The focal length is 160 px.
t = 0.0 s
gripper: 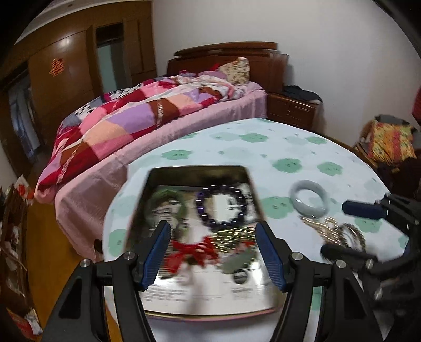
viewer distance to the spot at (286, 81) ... 1.487 m.
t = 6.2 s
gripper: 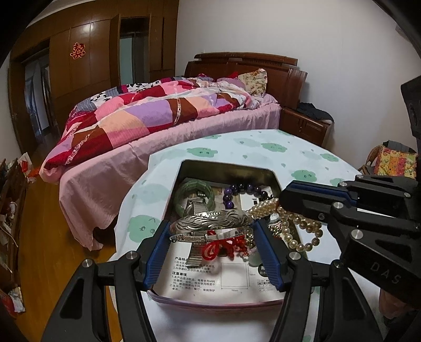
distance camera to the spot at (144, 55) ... 2.207 m.
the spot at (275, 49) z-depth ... 1.403 m.
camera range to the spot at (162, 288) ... 0.128 m.
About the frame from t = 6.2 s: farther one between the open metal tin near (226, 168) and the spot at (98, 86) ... The spot at (98, 86).
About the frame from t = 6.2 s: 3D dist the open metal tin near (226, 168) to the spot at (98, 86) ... 3.151 m.
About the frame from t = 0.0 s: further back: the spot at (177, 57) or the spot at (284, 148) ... The spot at (177, 57).
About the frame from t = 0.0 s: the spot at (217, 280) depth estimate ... 0.152 m.
